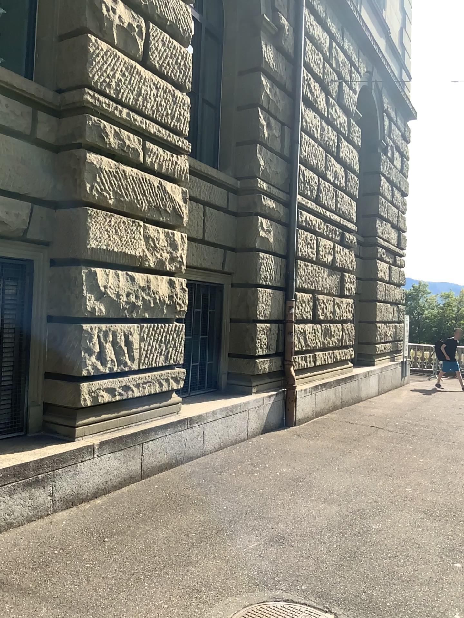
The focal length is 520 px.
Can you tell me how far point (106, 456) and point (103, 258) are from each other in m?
1.76

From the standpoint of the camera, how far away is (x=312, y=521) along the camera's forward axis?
167 inches

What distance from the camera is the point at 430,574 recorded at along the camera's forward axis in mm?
3480

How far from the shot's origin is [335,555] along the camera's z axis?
144 inches

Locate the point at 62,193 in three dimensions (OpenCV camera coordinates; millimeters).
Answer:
(-1509, -980, 4633)

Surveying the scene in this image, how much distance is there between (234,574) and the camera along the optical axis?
3.30 m

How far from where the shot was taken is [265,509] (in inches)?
174

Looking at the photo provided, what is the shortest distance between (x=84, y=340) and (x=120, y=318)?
0.47 meters

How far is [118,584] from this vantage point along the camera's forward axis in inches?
121

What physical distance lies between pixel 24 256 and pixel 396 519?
12.7 feet

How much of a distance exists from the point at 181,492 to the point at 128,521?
0.77 m

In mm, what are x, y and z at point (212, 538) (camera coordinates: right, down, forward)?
(-134, 1726, 3771)

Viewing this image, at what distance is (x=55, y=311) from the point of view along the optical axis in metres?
4.62

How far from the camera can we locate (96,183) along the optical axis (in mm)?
4586

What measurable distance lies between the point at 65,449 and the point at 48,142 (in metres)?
2.65

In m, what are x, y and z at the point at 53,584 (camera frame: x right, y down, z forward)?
(-1.04, 1.65, 3.03)

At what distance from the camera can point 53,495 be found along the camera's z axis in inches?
158
